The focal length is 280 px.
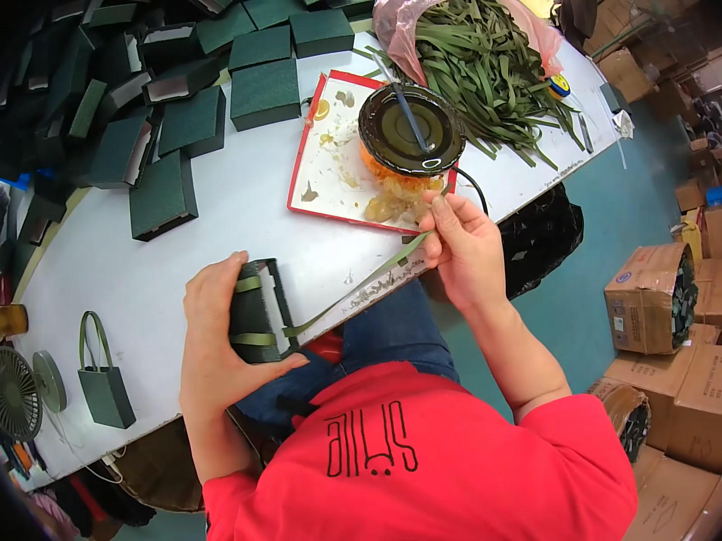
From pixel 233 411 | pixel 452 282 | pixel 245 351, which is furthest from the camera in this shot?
pixel 233 411

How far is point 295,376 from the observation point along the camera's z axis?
0.43m

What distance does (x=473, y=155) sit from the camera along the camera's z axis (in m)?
0.35

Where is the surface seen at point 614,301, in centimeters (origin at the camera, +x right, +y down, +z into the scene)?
(151.7, 18.6, 113.7)

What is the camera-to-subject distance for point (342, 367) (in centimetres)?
44.2

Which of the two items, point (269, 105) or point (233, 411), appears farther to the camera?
point (233, 411)

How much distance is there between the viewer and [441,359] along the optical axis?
46.8 cm

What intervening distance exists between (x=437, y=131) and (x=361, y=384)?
33.1 cm

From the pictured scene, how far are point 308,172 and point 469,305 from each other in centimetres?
23.8

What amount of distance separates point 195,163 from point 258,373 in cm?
28.8

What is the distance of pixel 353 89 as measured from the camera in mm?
318

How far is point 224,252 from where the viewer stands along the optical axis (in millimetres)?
316

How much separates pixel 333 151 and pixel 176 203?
204 millimetres

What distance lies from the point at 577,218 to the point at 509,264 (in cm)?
32.0

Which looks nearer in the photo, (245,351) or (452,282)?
(245,351)

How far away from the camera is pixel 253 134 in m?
0.32

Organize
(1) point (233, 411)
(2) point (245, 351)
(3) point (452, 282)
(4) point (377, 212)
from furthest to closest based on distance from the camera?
1. (1) point (233, 411)
2. (4) point (377, 212)
3. (3) point (452, 282)
4. (2) point (245, 351)

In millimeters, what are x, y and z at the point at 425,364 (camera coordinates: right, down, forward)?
(106, 159, 436)

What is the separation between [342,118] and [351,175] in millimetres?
81

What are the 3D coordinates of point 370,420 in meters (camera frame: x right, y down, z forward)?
(0.007, 0.150, 0.249)

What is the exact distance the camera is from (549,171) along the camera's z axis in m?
0.37

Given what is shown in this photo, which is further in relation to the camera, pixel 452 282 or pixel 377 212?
pixel 377 212

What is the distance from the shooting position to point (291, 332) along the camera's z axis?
0.27 meters
